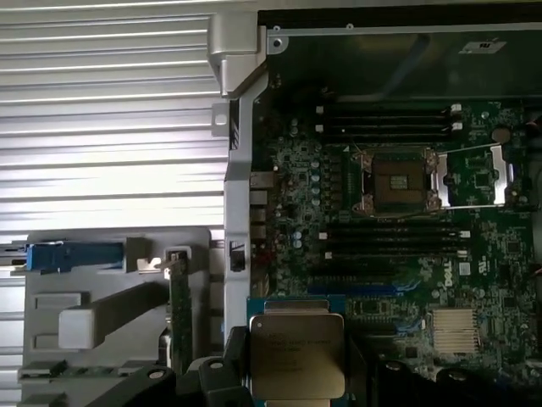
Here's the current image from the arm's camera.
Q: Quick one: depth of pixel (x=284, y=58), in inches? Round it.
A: 10
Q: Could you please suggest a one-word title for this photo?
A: Electronics
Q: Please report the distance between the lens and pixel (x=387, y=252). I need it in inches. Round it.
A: 14
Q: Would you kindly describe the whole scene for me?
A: An open computer chassis with a green circuit board sits on the right, with its processor socket open and memory slots on either side of it. A gripper holds a square metallic chip at the bottom, and a grey plastic part with a blue piece lies on a ridged, light metallic-looking surface on the left.
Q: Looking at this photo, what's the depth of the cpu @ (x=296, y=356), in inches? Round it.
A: 5
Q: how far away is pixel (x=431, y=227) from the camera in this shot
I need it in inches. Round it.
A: 14
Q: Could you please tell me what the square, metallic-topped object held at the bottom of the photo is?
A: It is a computer processor held by the gripper.
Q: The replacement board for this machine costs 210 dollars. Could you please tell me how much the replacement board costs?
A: 210 dollars
